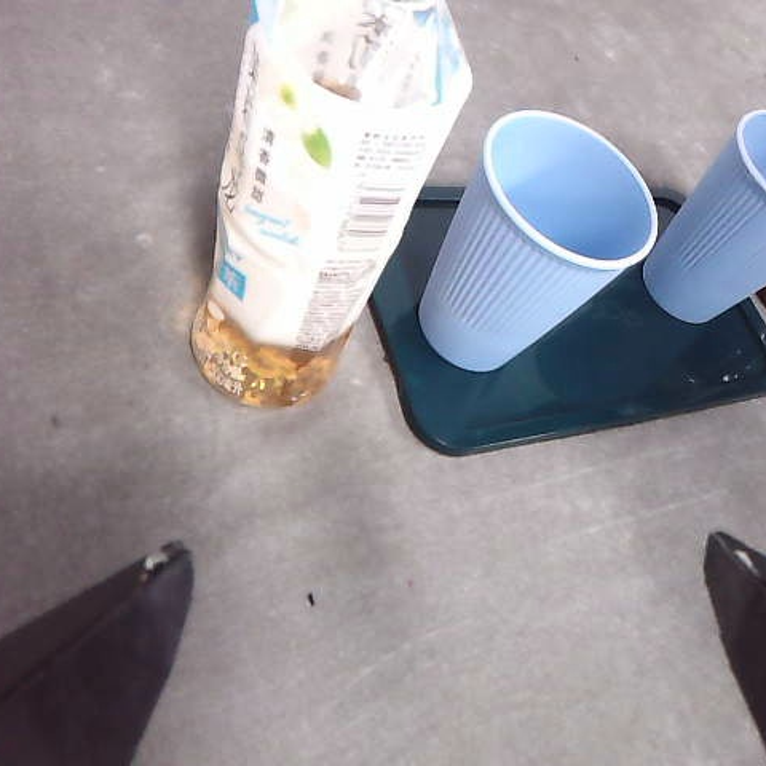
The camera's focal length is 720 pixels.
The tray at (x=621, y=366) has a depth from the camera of 43.6 cm.
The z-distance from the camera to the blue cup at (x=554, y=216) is 36.7 cm.
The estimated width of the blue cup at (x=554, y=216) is 7.8 cm.
